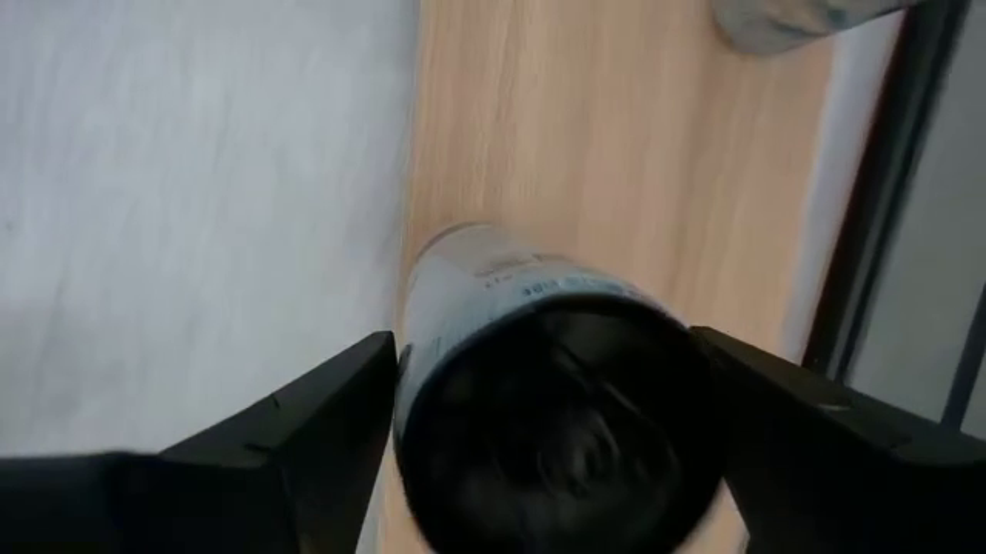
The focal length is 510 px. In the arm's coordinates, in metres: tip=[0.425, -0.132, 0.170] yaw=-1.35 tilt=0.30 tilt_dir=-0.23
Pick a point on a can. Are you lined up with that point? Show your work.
Can: at (556, 425)
Spot straight below the gripper: (542, 363)
Error right in the picture ≈ -0.003 m
Error up in the picture ≈ -0.004 m
Picture right, in the arm's axes = (cos(yaw), sin(yaw)) = (cos(-1.35), sin(-1.35)) = (0.219, -0.976)
Picture up, in the arm's axes = (-sin(yaw), cos(yaw)) = (0.976, 0.219)
Move = error right × picture right + error up × picture up = -0.003 × (0.219, -0.976) + (-0.004) × (0.976, 0.219) = (-0.005, 0.002) m
New position = tip + move = (0.425, -0.132) + (-0.005, 0.002) = (0.420, -0.130) m
Distance to move = √((-0.005)² + 0.002²) = 0.005 m
Lined up (within 0.02 m)? 0.005 < 0.02, so yes
